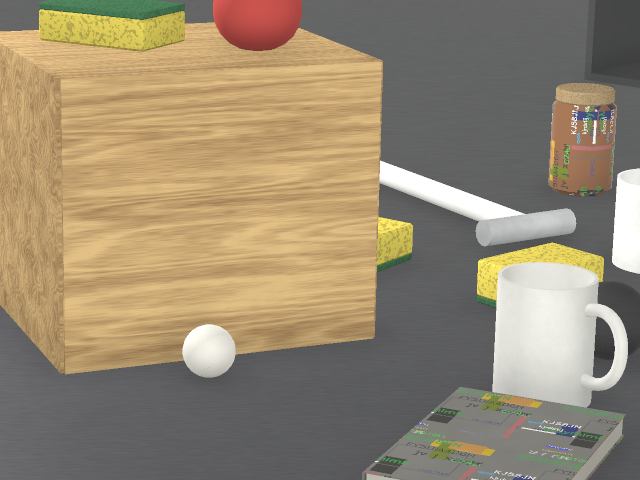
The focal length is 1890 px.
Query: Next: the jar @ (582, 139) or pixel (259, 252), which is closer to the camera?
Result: pixel (259, 252)
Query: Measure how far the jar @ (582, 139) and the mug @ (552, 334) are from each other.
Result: roughly 0.71 m
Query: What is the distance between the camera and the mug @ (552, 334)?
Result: roughly 1.45 m
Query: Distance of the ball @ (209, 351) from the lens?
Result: roughly 1.51 m
